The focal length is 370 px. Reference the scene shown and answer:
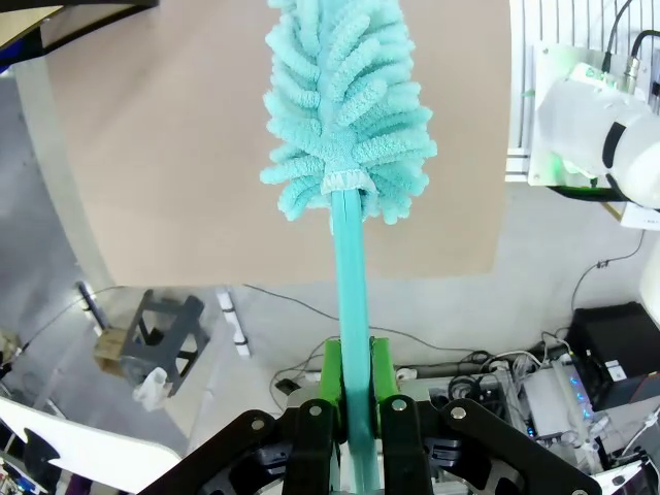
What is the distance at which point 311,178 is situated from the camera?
13.0cm

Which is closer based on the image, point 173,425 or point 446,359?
point 446,359

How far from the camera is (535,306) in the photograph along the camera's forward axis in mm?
1588

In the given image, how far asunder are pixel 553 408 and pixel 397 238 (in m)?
1.710

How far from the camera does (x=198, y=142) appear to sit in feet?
1.402

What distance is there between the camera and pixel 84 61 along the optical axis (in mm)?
365

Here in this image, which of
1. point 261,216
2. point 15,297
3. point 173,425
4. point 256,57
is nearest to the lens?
point 256,57

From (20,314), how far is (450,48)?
303.8cm

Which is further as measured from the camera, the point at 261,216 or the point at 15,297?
the point at 15,297

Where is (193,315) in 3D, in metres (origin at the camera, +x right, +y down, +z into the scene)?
(-0.684, 0.298, 1.722)

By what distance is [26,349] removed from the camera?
7.445 feet

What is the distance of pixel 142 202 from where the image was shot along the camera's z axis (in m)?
0.475

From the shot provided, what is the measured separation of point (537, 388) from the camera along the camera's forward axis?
1.683m

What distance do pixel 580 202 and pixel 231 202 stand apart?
1.408 metres

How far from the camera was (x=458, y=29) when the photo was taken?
13.35 inches

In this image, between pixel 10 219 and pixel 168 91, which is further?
pixel 10 219

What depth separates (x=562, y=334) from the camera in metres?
1.675

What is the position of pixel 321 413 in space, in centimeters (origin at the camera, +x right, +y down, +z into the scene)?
(-0.4, 4.6, 10.2)

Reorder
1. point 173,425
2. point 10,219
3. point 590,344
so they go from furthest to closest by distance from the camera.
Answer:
point 173,425
point 10,219
point 590,344

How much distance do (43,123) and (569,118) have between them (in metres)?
1.947

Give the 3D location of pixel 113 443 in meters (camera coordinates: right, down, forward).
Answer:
(-0.730, 0.631, 0.979)

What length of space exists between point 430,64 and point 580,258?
1477mm

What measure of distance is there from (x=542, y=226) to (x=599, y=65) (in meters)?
1.036
